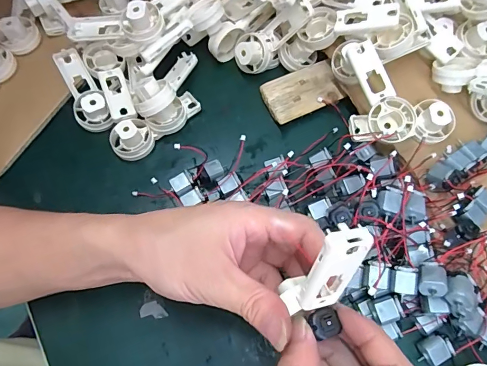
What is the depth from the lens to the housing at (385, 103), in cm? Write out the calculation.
Edge pixels: (369, 40), (379, 140)
Actual size parallel to the image plane ≈ 9.0 cm
Apparent size = √((379 - 369)² + (140 - 40)²) = 100 px
Focal length ≈ 390 px
Depth = focal length · actual size / apparent size = 390 · 9.0 / 100 = 35.1 cm
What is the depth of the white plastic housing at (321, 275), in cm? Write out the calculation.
Edge pixels: (368, 230), (289, 313)
Actual size parallel to the image plane ≈ 6.0 cm
Apparent size = √((368 - 289)² + (313 - 230)²) = 115 px
Depth = focal length · actual size / apparent size = 390 · 6.0 / 115 = 20.3 cm
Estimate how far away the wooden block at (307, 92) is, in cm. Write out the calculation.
Edge pixels: (266, 106), (334, 77)
Actual size parallel to the image plane ≈ 7.5 cm
Apparent size = √((334 - 266)² + (106 - 77)²) = 74 px
Depth = focal length · actual size / apparent size = 390 · 7.5 / 74 = 39.5 cm
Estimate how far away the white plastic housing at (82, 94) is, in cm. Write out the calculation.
Edge pixels: (68, 49), (99, 132)
Actual size parallel to the image plane ≈ 8.9 cm
Apparent size = √((99 - 68)² + (132 - 49)²) = 89 px
Depth = focal length · actual size / apparent size = 390 · 8.9 / 89 = 39.0 cm
